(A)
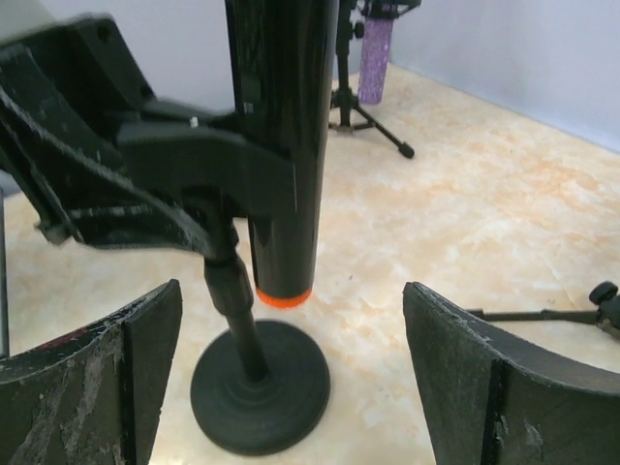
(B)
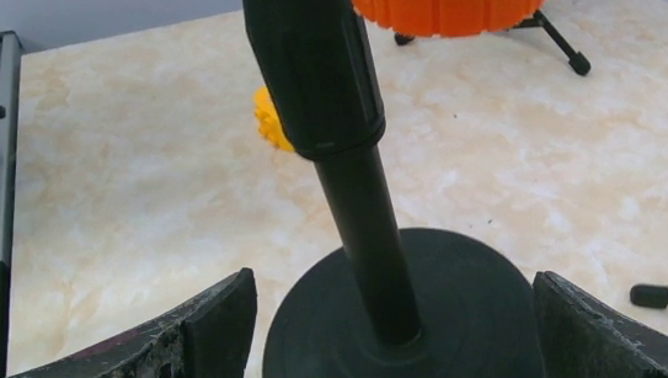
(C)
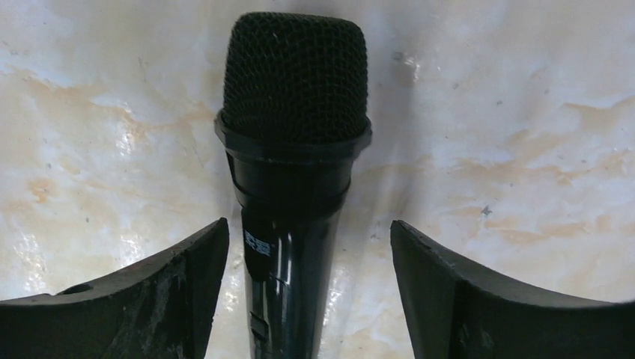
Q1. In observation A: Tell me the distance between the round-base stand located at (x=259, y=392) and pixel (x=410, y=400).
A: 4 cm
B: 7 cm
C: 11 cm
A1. C

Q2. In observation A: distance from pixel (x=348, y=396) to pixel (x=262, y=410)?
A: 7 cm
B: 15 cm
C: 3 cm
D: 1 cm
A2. A

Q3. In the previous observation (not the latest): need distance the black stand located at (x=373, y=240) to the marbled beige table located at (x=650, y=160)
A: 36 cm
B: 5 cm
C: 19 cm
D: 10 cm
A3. A

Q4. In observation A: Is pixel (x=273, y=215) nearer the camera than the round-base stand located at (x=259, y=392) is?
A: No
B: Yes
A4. B

